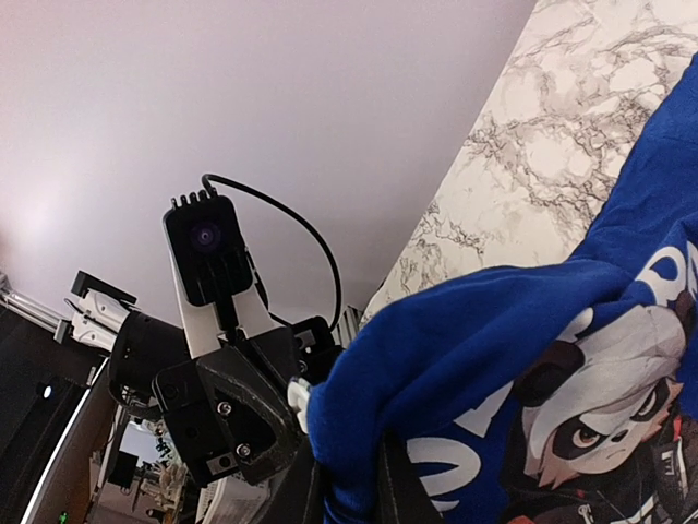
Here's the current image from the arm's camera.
gripper centering move for the garment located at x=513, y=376 (cm; count right and down as positive)	(+4.6, -1.9)
lens-to-garment distance (cm)	9.2
